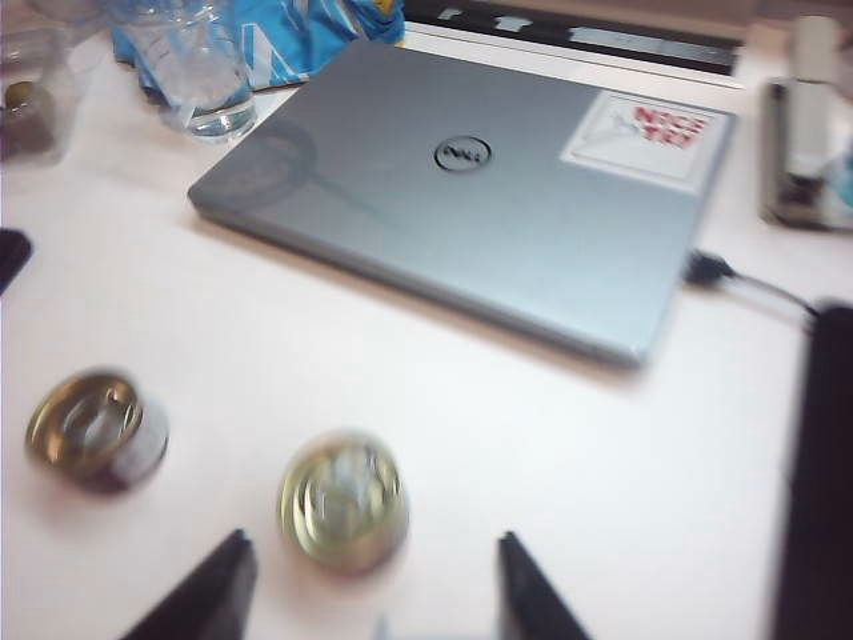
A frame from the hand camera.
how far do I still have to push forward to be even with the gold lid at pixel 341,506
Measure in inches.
4.4 inches

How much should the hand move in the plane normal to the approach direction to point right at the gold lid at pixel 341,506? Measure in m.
left by 0.032 metres / down by 0.118 metres

